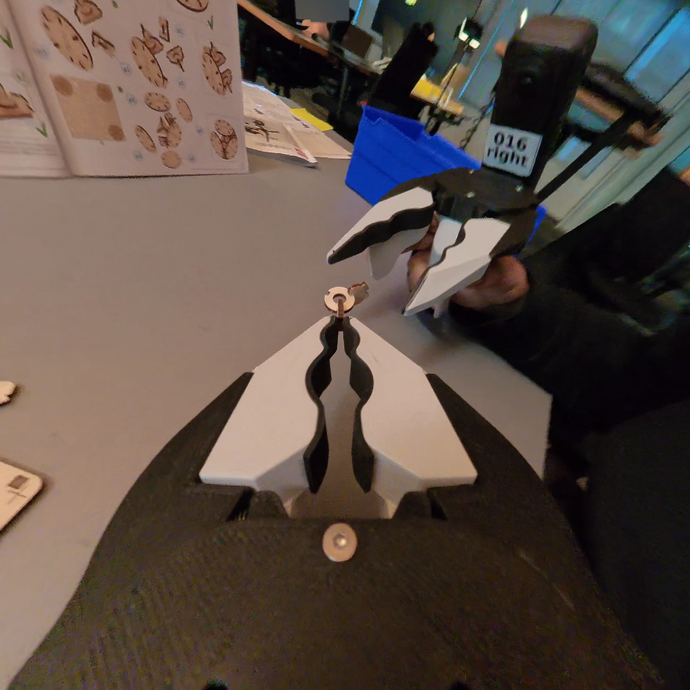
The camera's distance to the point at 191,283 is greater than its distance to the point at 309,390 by 13.0cm.
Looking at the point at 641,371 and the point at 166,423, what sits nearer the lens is the point at 166,423.
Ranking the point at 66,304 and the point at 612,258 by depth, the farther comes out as the point at 612,258.
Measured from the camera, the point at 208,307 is 21.0cm away.
